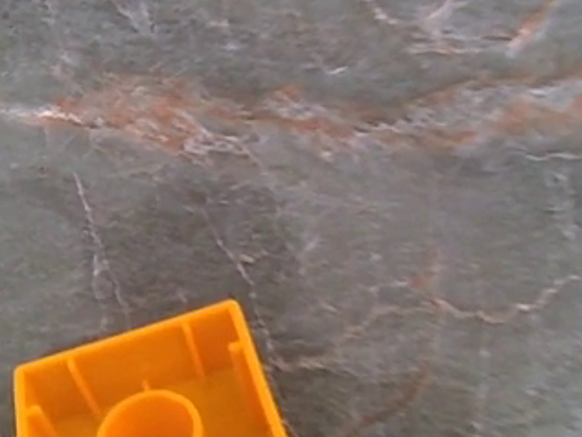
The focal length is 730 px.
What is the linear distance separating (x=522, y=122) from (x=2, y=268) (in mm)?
82

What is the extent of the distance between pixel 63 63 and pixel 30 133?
0.011 m

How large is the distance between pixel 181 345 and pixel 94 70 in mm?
42

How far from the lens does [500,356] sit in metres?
0.113

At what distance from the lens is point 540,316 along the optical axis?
0.375 feet

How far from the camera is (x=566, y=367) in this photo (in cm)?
11.4

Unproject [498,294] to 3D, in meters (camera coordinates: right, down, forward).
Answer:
(0.032, 0.012, 0.113)

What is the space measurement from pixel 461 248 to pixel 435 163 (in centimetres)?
1.4

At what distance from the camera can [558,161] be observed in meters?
0.116

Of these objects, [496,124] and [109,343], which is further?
[496,124]

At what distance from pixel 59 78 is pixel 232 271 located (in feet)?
0.126

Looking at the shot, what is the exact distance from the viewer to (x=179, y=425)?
8.9 cm

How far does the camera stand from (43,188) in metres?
0.104

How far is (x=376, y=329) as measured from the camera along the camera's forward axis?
4.34 inches

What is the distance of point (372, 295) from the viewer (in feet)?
0.363

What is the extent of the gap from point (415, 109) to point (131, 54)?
0.044 meters

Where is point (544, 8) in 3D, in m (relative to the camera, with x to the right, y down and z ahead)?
(0.039, -0.033, 0.117)

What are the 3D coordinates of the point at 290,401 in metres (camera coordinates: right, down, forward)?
(0.000, 0.027, 0.108)

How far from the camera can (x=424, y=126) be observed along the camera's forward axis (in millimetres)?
113
